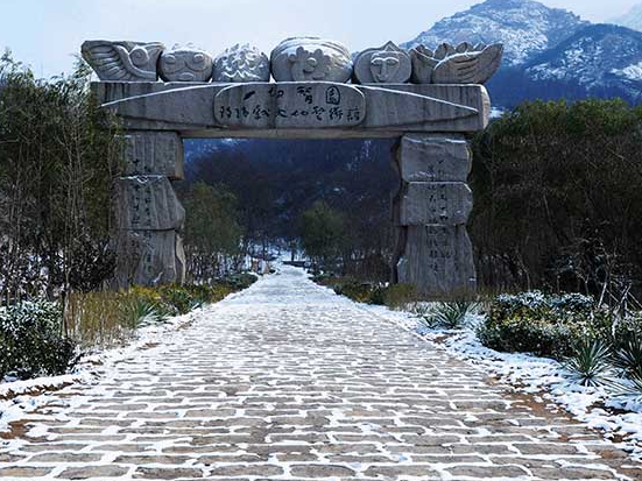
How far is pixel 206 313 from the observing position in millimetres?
17915

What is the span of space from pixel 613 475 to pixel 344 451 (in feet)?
5.31

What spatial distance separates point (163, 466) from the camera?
4.51 meters

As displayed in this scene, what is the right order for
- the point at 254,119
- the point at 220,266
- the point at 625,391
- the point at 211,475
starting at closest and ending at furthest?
1. the point at 211,475
2. the point at 625,391
3. the point at 254,119
4. the point at 220,266

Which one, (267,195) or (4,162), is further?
(267,195)

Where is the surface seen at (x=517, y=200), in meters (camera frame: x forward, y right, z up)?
(22.25, 5.77, 1.17)

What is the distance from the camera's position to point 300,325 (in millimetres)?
14681

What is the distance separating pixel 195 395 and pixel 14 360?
6.28 ft

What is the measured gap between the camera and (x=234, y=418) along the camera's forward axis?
5897 mm

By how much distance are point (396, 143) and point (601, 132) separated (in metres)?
6.22

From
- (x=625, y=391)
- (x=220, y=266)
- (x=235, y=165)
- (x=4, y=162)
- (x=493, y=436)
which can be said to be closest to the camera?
(x=493, y=436)

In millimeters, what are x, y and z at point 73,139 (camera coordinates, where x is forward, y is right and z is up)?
(11602, -3822, 1569)

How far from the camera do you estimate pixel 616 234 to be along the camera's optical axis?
773 inches

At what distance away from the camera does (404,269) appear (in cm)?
1918

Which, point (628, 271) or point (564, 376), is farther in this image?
point (628, 271)

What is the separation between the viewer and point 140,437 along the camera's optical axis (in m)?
5.24

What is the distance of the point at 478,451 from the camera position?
4.97 metres

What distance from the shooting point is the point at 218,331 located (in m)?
13.4

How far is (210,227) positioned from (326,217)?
864 inches

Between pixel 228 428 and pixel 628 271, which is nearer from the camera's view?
pixel 228 428

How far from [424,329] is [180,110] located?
28.3ft

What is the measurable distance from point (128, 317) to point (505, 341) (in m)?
5.71

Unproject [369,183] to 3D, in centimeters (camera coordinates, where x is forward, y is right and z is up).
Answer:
(7172, 463, 543)
